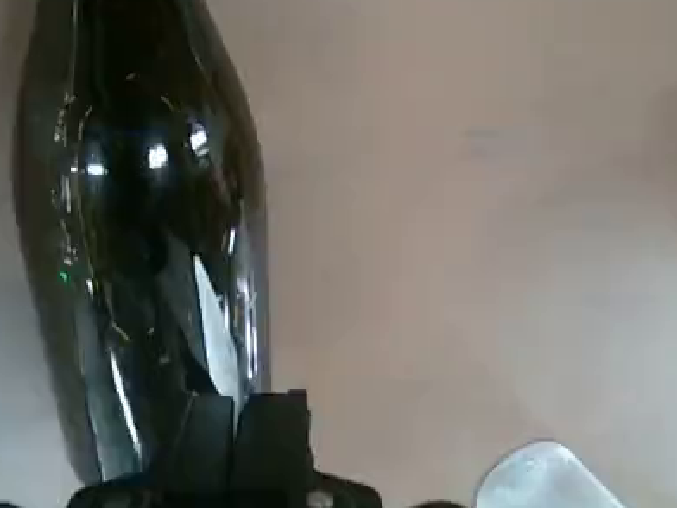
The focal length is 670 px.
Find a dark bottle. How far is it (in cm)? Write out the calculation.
Pixel: (137, 165)
Endpoints: (15, 141), (253, 127)
Apparent size = √((253 − 15)² + (141 − 127)²) = 238 px
Actual size ≈ 7.3 cm
Depth = focal length × actual size / apparent size = 670 × 7.3 / 238 = 20.6 cm
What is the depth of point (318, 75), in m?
0.282
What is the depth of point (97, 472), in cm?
24.0
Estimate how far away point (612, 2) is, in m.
0.327
